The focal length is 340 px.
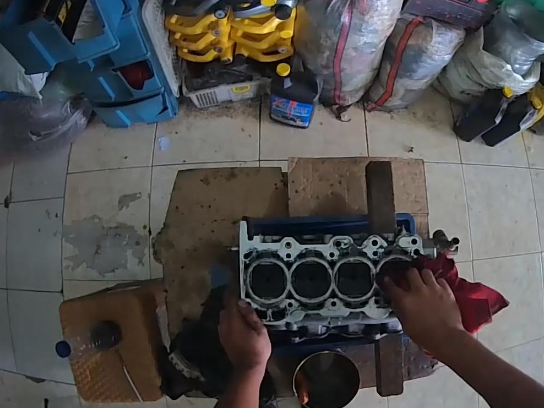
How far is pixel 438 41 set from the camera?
101.2 cm

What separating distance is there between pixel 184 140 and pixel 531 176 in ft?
5.644

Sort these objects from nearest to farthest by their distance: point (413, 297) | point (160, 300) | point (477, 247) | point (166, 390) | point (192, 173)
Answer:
point (413, 297) → point (166, 390) → point (160, 300) → point (192, 173) → point (477, 247)

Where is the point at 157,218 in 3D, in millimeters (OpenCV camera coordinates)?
(-467, 50, 1312)

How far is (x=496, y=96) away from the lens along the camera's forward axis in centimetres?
121.8

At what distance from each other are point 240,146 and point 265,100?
0.220 m

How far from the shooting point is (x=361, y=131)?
4.607 ft

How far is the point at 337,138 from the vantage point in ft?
4.589

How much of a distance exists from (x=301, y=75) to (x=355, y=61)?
0.197 metres

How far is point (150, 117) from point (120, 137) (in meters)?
0.169

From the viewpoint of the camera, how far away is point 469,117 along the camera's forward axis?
1296mm

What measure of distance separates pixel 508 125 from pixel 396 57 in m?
0.609

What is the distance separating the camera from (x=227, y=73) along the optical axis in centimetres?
119.6

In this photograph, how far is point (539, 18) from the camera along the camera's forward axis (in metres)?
0.972

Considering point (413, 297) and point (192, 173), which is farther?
point (192, 173)

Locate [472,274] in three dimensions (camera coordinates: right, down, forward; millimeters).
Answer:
(859, 308, 1261)

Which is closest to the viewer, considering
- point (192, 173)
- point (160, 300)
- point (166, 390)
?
point (166, 390)

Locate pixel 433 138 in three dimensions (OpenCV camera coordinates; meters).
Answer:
(0.725, -0.311, 1.410)

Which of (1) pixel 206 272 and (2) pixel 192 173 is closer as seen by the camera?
(1) pixel 206 272

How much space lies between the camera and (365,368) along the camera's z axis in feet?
2.744

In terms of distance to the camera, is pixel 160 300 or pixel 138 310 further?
pixel 160 300

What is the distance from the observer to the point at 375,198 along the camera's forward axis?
2.335 feet

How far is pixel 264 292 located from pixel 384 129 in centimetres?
107.4
